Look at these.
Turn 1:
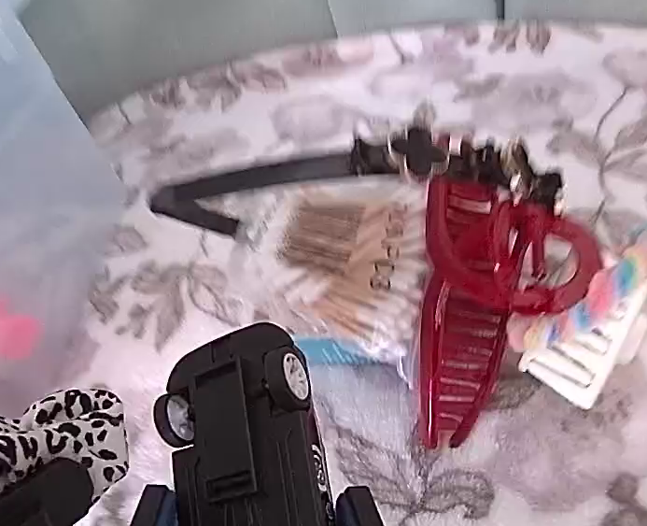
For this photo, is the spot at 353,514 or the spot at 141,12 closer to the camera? spot at 353,514
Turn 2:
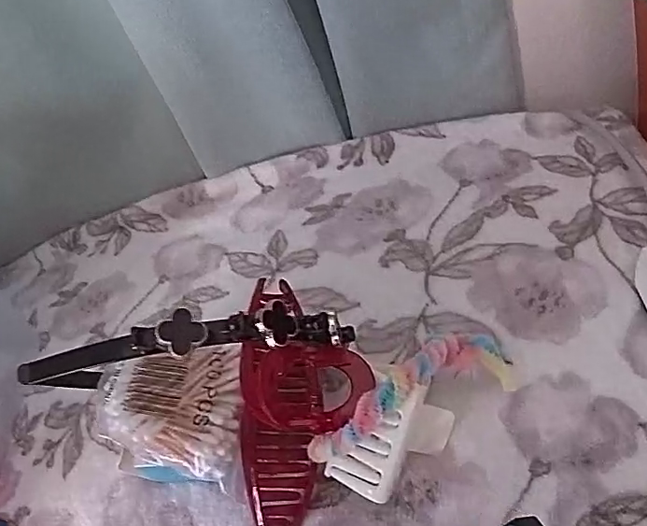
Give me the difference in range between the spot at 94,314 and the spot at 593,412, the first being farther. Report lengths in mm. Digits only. 169
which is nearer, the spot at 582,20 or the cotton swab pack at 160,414 cotton swab pack at 160,414
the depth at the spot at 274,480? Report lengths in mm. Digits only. 235
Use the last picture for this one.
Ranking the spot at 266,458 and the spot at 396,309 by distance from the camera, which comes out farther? spot at 396,309
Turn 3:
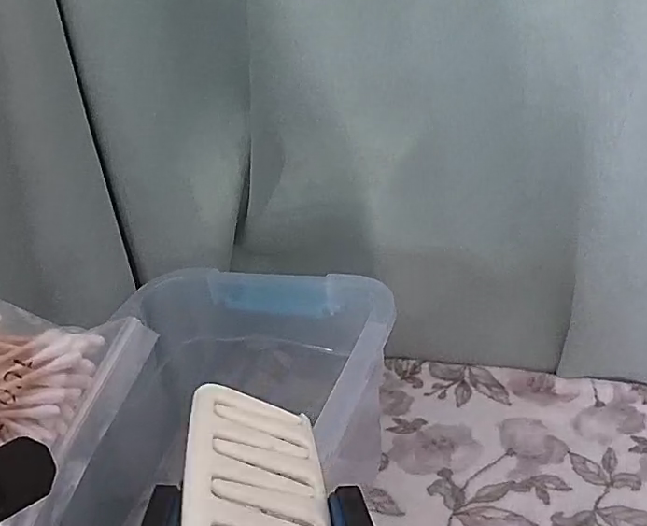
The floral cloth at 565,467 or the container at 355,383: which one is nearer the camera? container
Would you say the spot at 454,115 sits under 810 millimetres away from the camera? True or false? True
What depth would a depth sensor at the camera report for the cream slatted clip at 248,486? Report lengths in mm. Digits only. 109
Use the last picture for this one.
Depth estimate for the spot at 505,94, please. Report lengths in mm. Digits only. 358
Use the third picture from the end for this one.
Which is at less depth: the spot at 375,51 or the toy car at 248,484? toy car at 248,484
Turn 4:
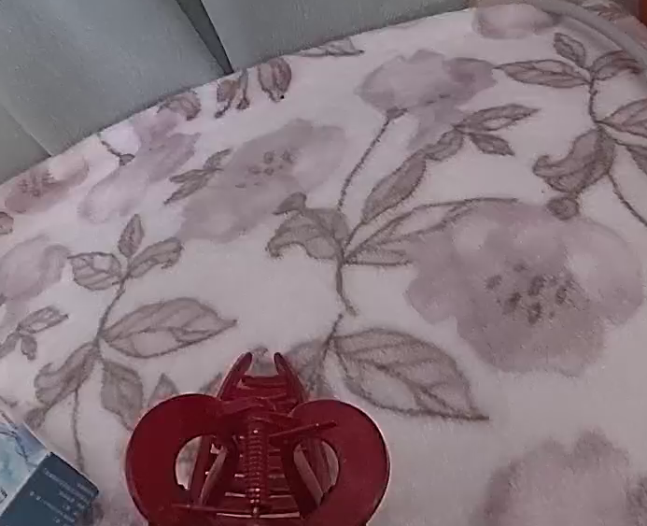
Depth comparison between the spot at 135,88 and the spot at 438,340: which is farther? spot at 135,88
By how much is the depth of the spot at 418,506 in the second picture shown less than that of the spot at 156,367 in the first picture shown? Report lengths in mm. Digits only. 42
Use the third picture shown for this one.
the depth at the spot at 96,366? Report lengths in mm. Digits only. 165
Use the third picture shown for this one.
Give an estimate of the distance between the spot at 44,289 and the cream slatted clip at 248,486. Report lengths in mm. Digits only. 377
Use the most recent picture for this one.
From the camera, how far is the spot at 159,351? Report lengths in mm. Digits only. 205
